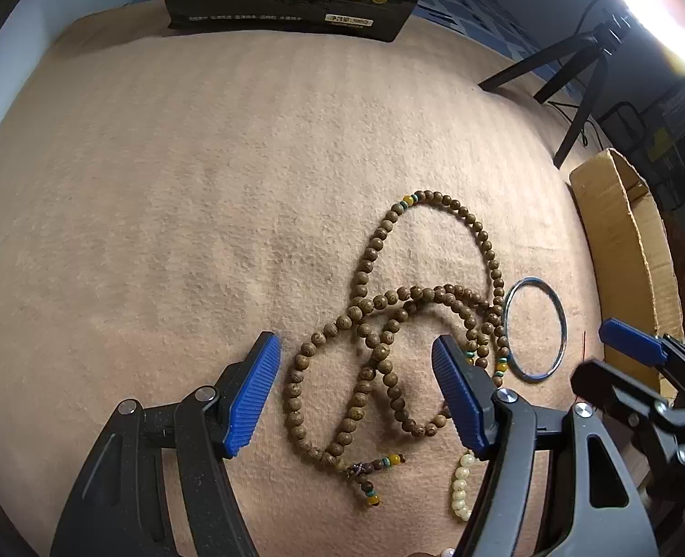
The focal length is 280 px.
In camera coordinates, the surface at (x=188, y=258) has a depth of 0.12 meters.
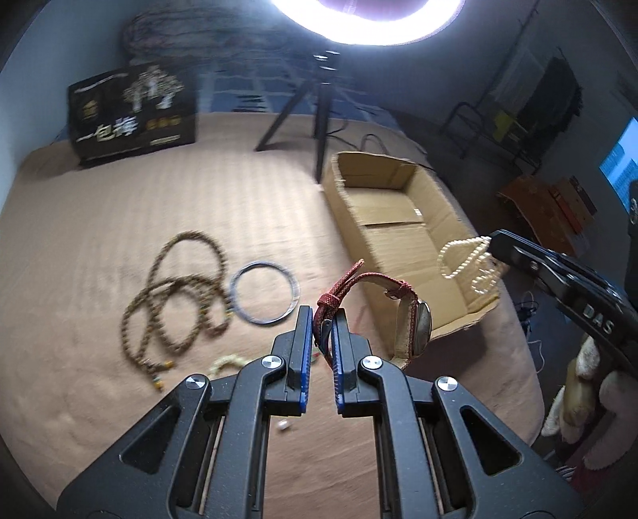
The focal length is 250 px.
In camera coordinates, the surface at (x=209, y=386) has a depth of 0.07 meters.
